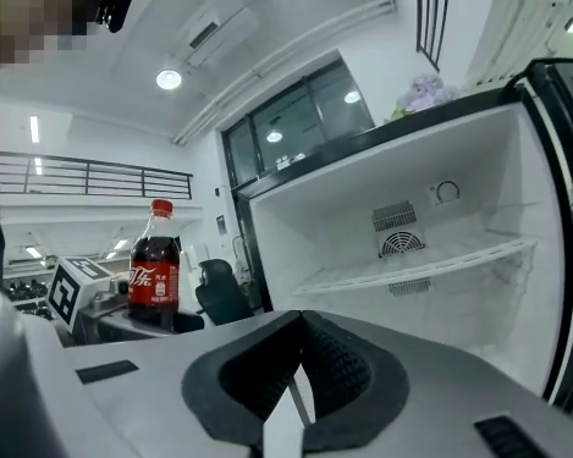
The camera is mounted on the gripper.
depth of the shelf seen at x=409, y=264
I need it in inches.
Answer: 9.4 in
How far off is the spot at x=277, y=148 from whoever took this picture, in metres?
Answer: 3.739 m
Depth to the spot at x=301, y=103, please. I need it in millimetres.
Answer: 3423 mm
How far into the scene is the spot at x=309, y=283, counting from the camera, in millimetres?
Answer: 310 mm
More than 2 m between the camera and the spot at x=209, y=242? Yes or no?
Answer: yes
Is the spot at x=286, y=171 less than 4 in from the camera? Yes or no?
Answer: no
